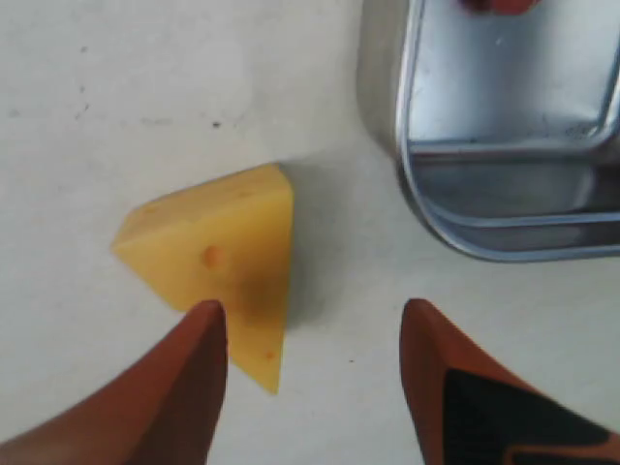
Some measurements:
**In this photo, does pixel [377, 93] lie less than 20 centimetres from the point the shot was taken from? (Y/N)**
Y

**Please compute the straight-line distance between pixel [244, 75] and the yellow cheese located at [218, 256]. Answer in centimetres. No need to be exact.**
6 centimetres

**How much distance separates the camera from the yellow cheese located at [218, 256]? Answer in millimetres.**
131 millimetres

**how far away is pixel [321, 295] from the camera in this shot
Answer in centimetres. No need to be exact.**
18 centimetres

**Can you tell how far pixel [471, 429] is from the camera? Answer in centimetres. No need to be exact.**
7 centimetres

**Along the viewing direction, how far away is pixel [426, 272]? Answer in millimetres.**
190 millimetres

